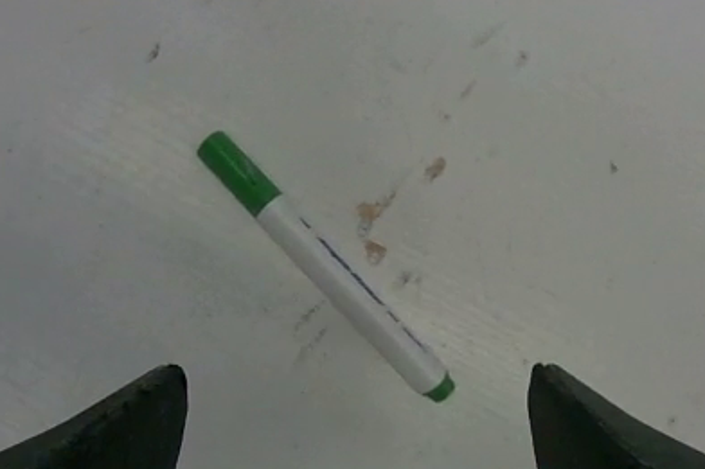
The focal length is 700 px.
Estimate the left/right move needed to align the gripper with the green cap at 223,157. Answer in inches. For the green cap at 223,157: 2.1 inches left.
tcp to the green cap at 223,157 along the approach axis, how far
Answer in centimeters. Looks like 11.0 centimeters.
